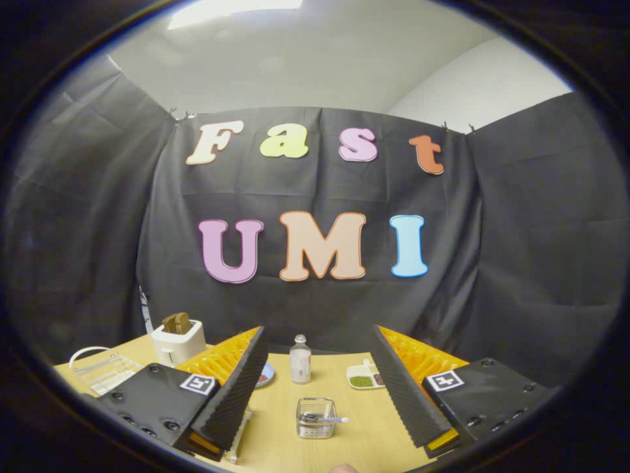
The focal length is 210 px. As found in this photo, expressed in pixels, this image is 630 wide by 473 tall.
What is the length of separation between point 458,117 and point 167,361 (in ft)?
7.651

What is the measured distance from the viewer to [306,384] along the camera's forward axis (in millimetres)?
512

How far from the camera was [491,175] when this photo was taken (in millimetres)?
893

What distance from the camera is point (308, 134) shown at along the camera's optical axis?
1049mm

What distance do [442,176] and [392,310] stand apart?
2.892 ft

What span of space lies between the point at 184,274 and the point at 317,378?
79.1cm

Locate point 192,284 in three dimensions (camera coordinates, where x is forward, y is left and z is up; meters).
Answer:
(0.883, 0.585, -0.252)

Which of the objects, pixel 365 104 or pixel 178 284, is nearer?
pixel 178 284

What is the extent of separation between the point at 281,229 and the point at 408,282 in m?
0.630

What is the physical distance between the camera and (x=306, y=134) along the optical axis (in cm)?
105.3

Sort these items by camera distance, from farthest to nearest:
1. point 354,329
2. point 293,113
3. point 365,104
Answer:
point 365,104, point 293,113, point 354,329

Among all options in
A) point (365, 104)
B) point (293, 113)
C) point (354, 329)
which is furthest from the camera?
point (365, 104)

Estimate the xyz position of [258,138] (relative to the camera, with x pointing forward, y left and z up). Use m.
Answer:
(1.047, 0.316, 0.623)

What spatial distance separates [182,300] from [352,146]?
49.71 inches

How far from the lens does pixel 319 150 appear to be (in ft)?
3.400

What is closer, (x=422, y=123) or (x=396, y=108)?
(x=422, y=123)

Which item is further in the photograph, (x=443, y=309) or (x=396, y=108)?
(x=396, y=108)

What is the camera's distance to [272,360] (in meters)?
0.667

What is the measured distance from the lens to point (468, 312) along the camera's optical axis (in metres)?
0.835

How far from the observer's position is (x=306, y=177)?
993 millimetres

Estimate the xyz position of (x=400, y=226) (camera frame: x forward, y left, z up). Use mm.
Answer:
(948, -399, 54)

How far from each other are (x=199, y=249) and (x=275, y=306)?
1.542 feet

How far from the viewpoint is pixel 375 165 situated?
102.7 cm
